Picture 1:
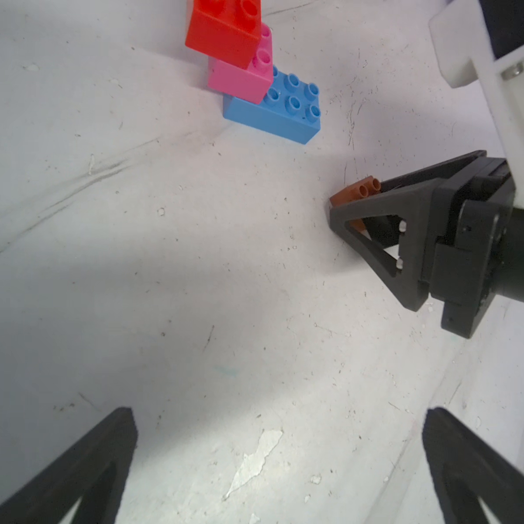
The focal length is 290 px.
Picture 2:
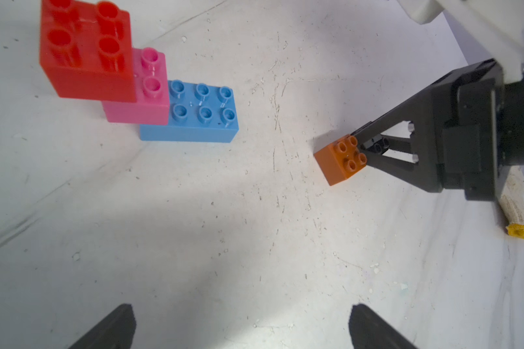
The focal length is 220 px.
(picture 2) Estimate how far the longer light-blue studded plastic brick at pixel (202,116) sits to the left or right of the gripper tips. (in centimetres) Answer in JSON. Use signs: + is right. {"right_cm": -2.7}
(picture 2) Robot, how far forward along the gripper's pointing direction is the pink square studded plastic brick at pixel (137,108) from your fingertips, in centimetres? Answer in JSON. {"answer_cm": 5.7}
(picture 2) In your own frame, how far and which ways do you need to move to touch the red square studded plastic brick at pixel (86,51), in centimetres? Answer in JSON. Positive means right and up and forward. {"right_cm": -6.4, "up_cm": 9.6, "forward_cm": 4.1}
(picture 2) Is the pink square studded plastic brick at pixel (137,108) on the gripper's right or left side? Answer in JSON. {"answer": "left"}
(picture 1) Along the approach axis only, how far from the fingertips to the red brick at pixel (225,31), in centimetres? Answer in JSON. {"answer_cm": 9.9}
